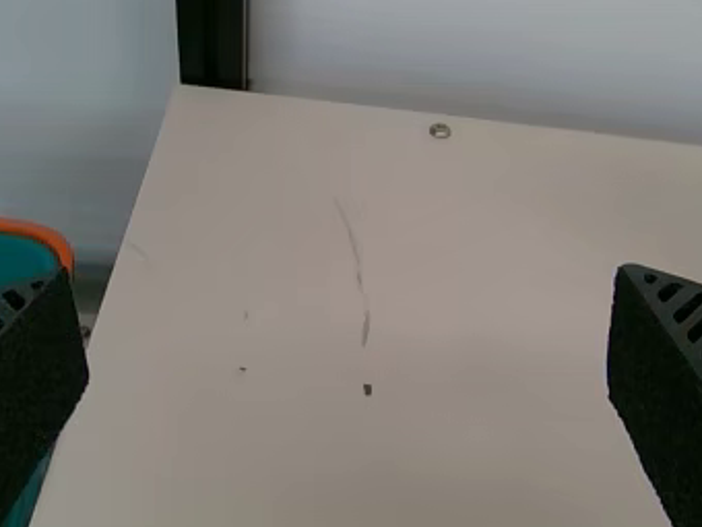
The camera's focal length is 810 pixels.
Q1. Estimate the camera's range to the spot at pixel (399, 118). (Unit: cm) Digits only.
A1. 52.4

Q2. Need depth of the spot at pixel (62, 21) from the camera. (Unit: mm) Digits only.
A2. 544

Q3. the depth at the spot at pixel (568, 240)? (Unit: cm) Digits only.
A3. 45.7

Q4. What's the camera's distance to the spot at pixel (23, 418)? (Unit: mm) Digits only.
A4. 115

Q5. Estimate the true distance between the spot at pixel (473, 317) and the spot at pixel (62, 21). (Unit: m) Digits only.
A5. 0.341

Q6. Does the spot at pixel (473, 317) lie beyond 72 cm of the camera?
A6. no

